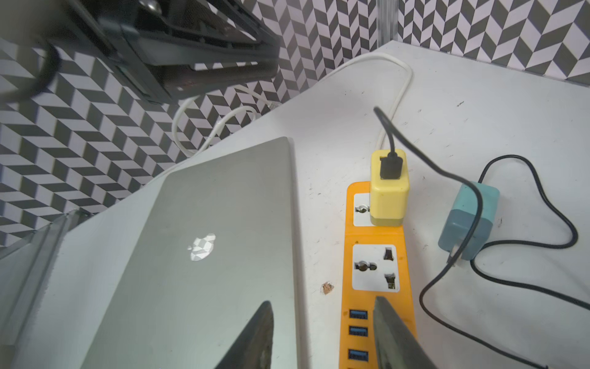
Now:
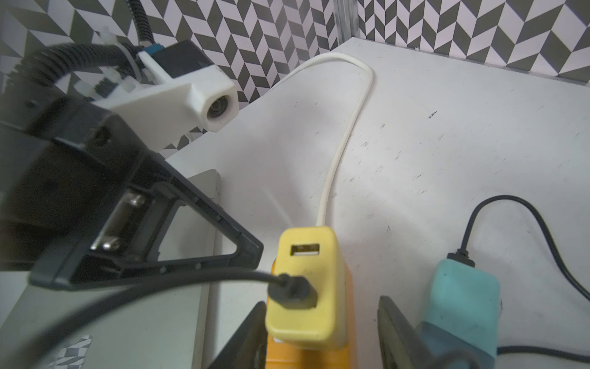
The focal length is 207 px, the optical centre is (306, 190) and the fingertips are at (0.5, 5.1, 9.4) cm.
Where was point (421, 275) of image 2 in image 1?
[447, 204]
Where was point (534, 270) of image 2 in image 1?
[526, 202]
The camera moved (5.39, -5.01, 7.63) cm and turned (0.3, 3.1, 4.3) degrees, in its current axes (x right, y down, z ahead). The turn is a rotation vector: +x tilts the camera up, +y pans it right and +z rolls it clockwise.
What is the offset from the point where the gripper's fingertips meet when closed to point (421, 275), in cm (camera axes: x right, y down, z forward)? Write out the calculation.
In image 1: (447, 204)
Lens distortion: small
With the camera's turn undone = (447, 204) rotated by (-0.3, -3.1, -4.3) degrees = (432, 195)
Parallax in y = 195 - 275 = -80 px
Pixels from centre = 195 - 190 = 5 px
Depth = (focal length × move down - pixels from centre × move ahead) / parallax = (207 × (-5.01) - 5 × 7.63) / (-80) = (-1037.07 - 38.15) / (-80) = -1075.22 / (-80) = 13.4 cm
Right of the camera ≈ 7.4 cm
Down from the camera ≈ 5.1 cm
From the fingertips = (right, down, depth) - fingertips = (7.4, 5.1, 13.4) - (0.5, 5.1, 9.4) = (6.9, 0.0, 4.0) cm
If I closed now, would that point be between the fingertips? no
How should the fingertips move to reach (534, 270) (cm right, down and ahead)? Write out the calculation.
In image 1: (526, 202)
Lens distortion: small
With the camera's turn undone = (526, 202) rotated by (-0.3, -3.1, -4.3) degrees = (504, 187)
Parallax in y = 187 - 270 = -83 px
Pixels from centre = 187 - 190 = -3 px
Depth = (focal length × move down - pixels from centre × move ahead) / parallax = (207 × (-5.01) - (-3) × 7.63) / (-83) = (-1037.07 - (-22.89)) / (-83) = -1014.18 / (-83) = 12.2 cm
Right of the camera ≈ 13.5 cm
Down from the camera ≈ 4.5 cm
From the fingertips = (right, down, depth) - fingertips = (13.5, 4.5, 12.2) - (0.5, 5.1, 9.4) = (13.0, -0.6, 2.8) cm
If I closed now, would that point be between the fingertips? no
